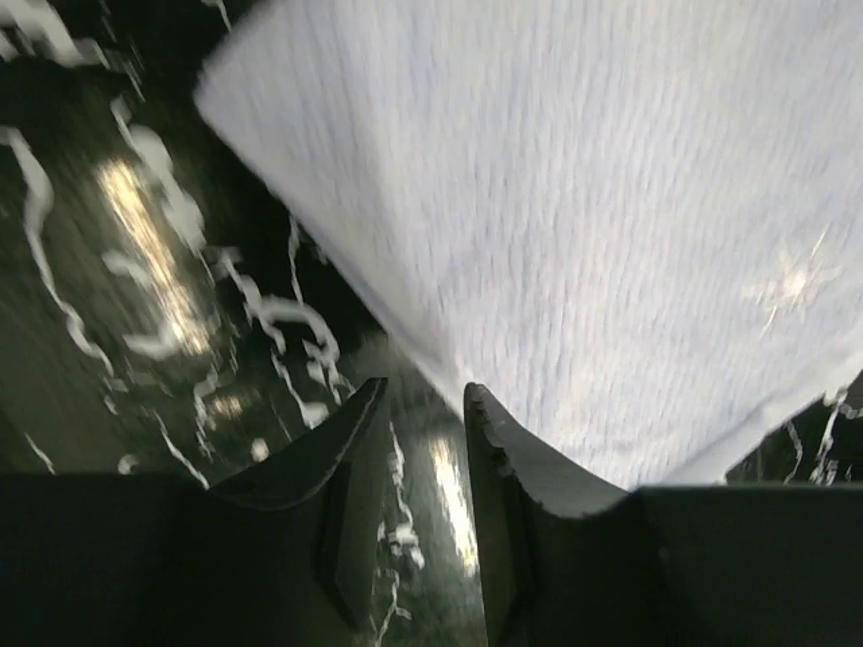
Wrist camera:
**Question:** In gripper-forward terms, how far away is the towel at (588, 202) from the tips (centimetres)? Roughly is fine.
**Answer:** about 6cm

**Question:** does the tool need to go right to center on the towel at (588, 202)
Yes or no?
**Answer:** yes

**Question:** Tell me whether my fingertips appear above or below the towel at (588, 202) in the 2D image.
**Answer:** below

